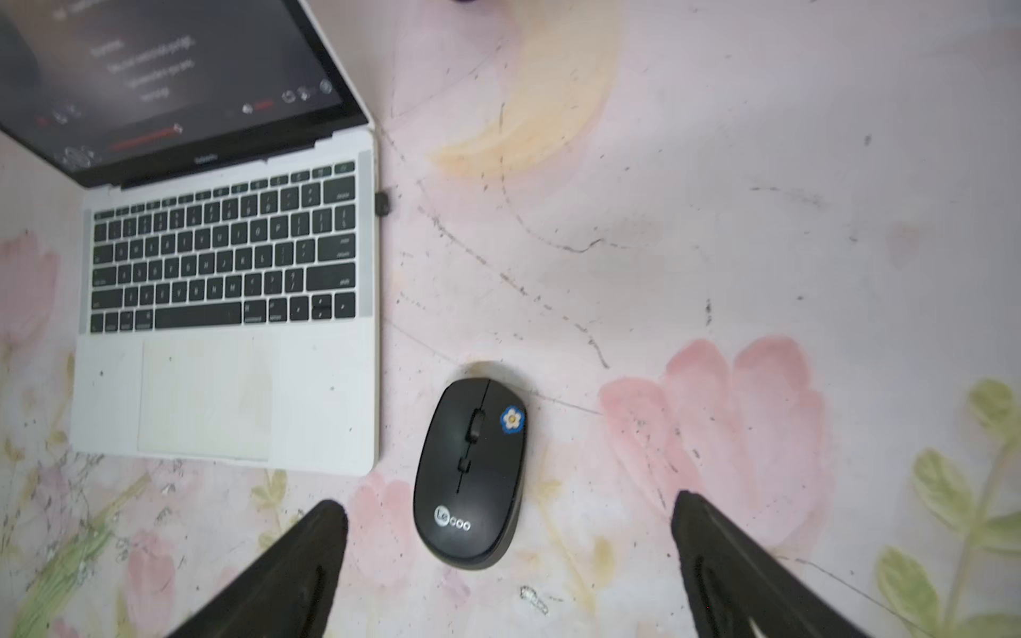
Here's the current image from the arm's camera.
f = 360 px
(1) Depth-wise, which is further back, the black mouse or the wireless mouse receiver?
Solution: The wireless mouse receiver
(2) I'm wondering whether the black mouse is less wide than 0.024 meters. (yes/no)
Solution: No
